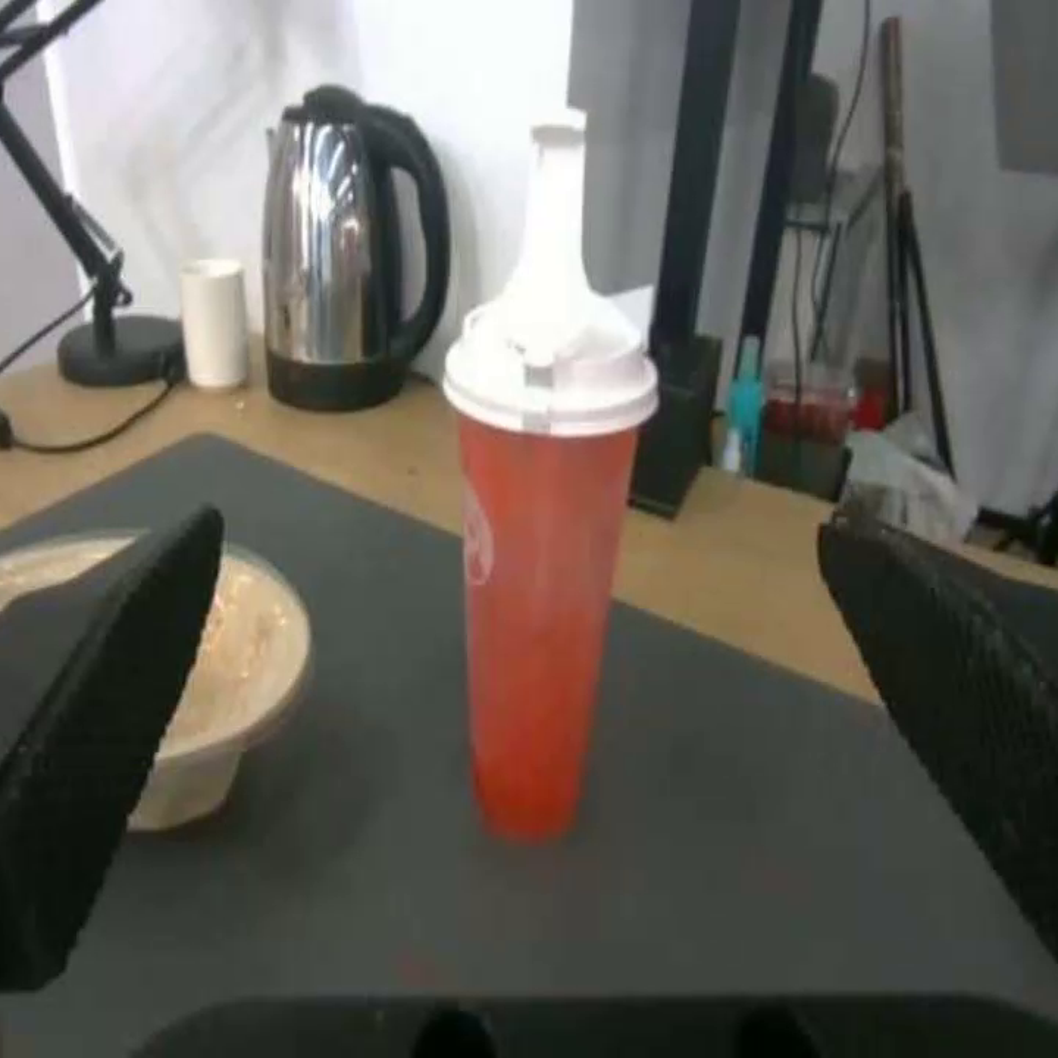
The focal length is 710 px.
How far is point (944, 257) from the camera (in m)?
2.31
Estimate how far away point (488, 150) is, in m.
0.73
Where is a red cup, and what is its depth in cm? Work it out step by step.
Position in the image: (544, 497)
Opposite edges: (517, 837), (547, 434)
Span in the image = sqrt((547 - 517)^2 + (837 - 434)^2) = 404 px
Physical span ≈ 16.8 cm
Distance from the camera = focal length * physical span / span in the image = 710 * 16.8 / 404 = 29.5 cm
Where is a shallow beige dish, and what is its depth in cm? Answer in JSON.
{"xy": [254, 648], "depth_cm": 37.6}
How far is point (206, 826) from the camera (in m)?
0.36
